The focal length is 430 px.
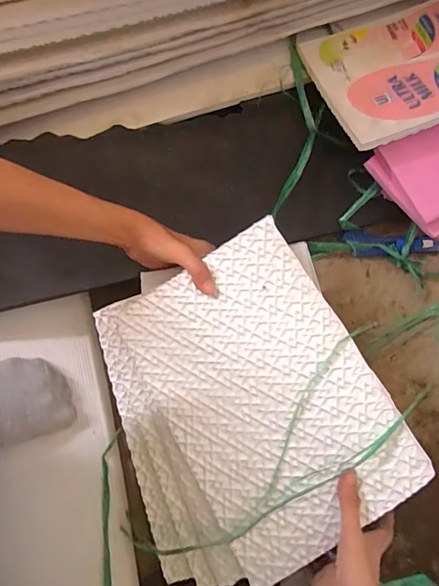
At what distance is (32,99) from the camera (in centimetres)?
53.2

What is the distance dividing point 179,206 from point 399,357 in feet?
1.066

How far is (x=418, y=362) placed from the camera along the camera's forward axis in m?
0.516

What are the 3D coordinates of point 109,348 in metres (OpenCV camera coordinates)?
(-0.111, 0.054, 0.476)

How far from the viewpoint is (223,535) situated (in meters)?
0.408

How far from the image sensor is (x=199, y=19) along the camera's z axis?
0.488 meters

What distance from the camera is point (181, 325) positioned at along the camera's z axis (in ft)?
1.394

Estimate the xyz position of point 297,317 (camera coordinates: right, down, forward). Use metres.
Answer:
(0.074, 0.021, 0.404)

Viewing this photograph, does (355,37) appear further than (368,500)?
Yes

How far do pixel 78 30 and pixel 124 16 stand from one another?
0.179 ft

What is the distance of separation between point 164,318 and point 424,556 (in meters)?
0.378

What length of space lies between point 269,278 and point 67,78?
1.162 feet

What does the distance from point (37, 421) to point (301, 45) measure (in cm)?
54.2

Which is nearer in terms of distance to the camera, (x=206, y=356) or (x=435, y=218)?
(x=206, y=356)

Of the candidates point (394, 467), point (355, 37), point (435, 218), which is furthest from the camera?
point (355, 37)

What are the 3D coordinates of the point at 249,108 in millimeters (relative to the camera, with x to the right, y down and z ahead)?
(39, -239, 535)

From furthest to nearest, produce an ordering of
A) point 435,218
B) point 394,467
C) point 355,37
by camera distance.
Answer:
point 355,37, point 435,218, point 394,467

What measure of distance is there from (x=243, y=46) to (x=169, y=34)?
0.094 meters

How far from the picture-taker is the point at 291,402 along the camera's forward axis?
0.400m

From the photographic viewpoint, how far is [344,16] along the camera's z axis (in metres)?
0.513

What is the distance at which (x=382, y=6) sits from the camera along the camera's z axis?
0.510 m

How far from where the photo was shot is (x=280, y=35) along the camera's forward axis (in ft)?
1.700

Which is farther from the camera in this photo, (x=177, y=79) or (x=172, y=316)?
(x=177, y=79)
